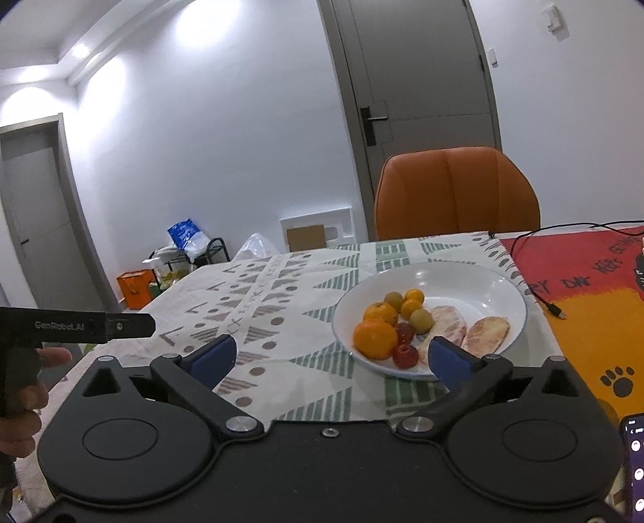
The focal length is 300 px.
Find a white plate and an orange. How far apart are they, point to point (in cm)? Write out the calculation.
White plate: pixel (477, 291), depth ≈ 32.7 cm
Orange: pixel (374, 336), depth ≈ 27.5 cm
Difference in the image plane ≈ 13.8 cm
Depth difference = 32.7 - 27.5 = 5.2 cm
Distance = √(difference in the image plane² + depth difference²) = √(13.8² + 5.2²) = 14.7 cm
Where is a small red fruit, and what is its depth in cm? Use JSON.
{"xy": [405, 355], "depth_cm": 26.2}
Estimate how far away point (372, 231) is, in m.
1.834
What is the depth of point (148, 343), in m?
0.398
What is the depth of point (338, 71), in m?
1.473
